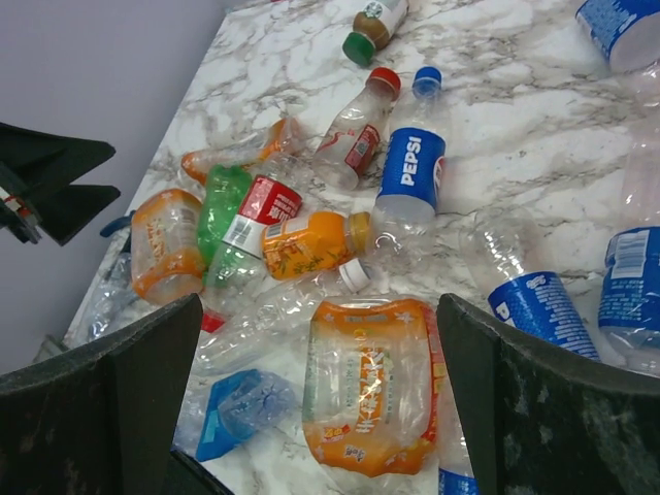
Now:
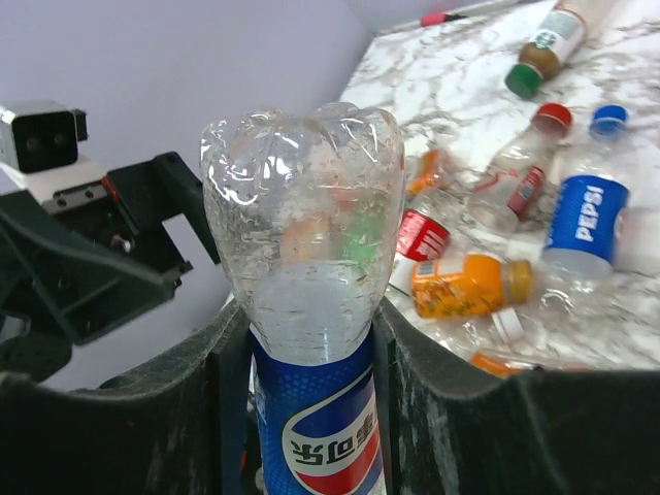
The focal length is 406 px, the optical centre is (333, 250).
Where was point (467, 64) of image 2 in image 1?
[313, 37]
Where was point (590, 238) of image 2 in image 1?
[412, 183]
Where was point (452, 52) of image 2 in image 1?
[299, 25]
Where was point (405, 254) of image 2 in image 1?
[256, 219]
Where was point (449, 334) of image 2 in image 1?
[301, 291]
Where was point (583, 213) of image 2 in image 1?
[406, 162]
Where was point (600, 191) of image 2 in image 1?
[419, 140]
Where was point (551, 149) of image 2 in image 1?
[383, 109]
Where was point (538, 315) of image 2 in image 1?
[381, 262]
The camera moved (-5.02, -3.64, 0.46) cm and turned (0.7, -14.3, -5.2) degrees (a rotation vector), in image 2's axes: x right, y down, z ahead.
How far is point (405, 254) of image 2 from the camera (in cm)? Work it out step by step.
In image 1: (256, 219)
Lens distortion: small
With the camera's turn undone = (256, 219) rotated by (-0.7, 14.3, 5.2) degrees = (361, 222)
Disparity in x = 361 - 405 = -44 px
Pixels from centre = 361 - 333 = 28 px
Depth = (focal length * move right - pixels from centre * move ahead) / disparity = (406 * (-5.02) - 28 * 0.46) / (-44) = (-2038.12 - 12.88) / (-44) = -2051 / (-44) = 46.6 cm
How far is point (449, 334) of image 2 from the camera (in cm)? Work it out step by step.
In image 1: (301, 291)
Lens distortion: small
With the camera's turn undone = (301, 291) rotated by (-0.7, 14.3, 5.2) degrees = (399, 298)
Disparity in x = 399 - 449 = -50 px
Pixels from centre = 399 - 333 = 66 px
Depth = (focal length * move right - pixels from centre * move ahead) / disparity = (406 * (-5.02) - 66 * 0.46) / (-50) = (-2038.12 - 30.36) / (-50) = -2068.48 / (-50) = 41.4 cm
